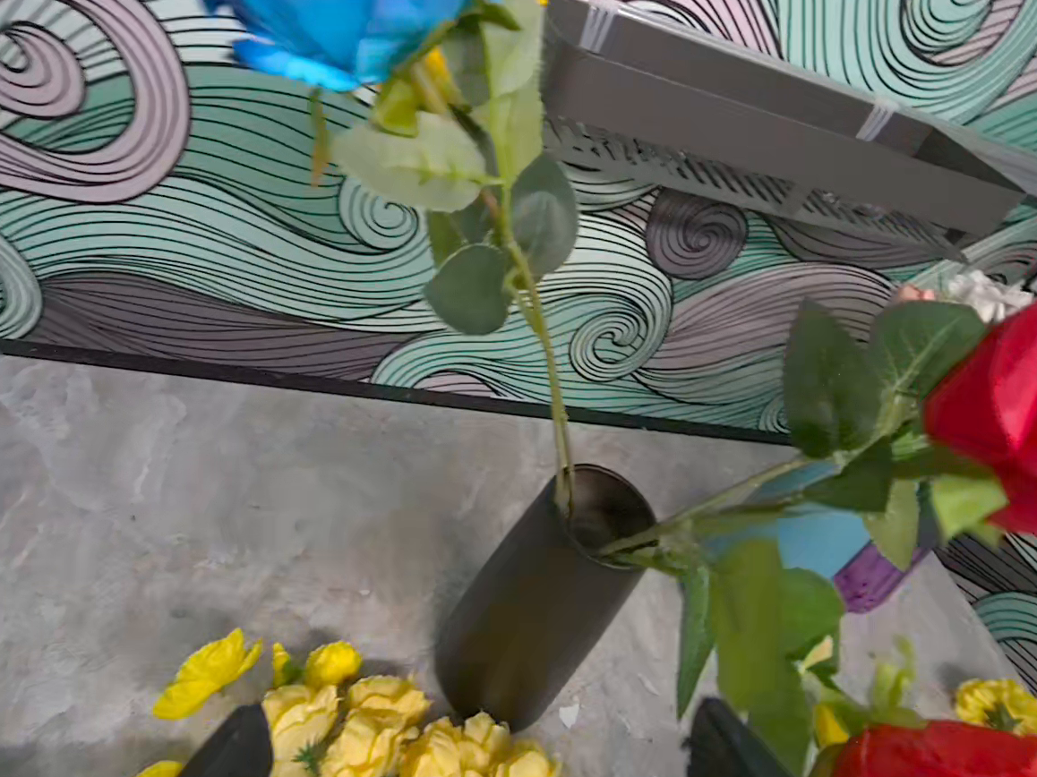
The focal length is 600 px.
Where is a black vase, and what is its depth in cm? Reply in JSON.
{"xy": [534, 611], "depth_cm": 37.3}
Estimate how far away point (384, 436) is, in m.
0.63
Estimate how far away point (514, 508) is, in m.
0.61
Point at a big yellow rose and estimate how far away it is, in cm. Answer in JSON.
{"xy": [295, 709], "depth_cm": 38.2}
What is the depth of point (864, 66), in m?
0.54
